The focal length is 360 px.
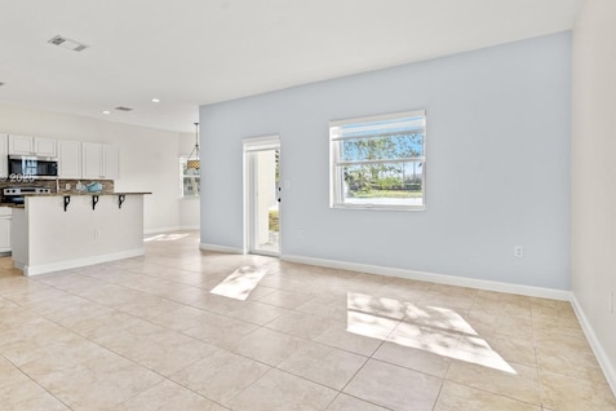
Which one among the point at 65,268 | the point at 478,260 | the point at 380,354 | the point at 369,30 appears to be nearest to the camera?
the point at 380,354

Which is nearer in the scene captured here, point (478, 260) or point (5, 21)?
point (5, 21)

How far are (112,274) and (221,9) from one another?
366 cm

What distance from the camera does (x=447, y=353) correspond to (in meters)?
2.69

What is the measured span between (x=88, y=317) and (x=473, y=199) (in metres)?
4.08

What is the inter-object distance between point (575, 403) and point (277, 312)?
2162mm

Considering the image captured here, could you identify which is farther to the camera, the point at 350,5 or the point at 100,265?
the point at 100,265

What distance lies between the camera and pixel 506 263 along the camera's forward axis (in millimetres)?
4100

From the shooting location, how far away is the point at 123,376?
2.26 m

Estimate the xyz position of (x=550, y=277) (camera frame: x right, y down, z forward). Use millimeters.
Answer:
(2429, 705, 3924)

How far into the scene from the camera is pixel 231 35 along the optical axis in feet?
11.6

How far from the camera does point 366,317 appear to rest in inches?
132

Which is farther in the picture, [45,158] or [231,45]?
[45,158]

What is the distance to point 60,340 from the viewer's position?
2.74 m

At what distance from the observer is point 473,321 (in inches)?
130

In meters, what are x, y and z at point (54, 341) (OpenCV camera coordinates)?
(-1.93, 1.03, 2.72)

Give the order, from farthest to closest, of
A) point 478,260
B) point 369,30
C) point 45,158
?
point 45,158
point 478,260
point 369,30

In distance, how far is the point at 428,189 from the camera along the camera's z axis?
4.46 metres

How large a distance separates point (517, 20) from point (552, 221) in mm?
1996

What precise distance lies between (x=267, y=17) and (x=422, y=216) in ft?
9.35

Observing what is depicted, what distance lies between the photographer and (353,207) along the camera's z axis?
5.02 metres

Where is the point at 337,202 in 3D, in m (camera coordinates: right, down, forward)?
(0.40, -0.06, 5.22)

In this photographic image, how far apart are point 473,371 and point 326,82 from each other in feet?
13.0
